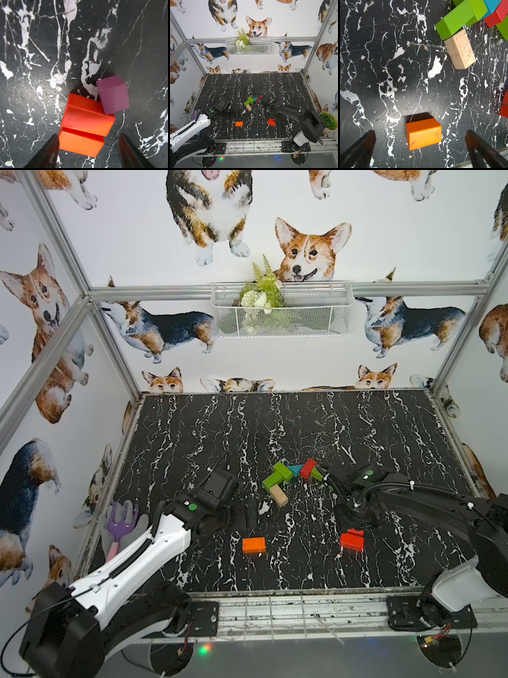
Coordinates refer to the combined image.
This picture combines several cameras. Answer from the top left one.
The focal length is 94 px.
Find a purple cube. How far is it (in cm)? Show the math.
Pixel: (112, 94)
Edges: (100, 98), (127, 90)
Apparent size = √((127 - 100)² + (98 - 90)²) = 28 px
Physical size ≈ 3.0 cm
Depth = focal length × physical size / apparent size = 94 × 3.0 / 28 = 10.1 cm
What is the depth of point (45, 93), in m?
0.125
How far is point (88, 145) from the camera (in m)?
0.122
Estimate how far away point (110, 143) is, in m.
0.168
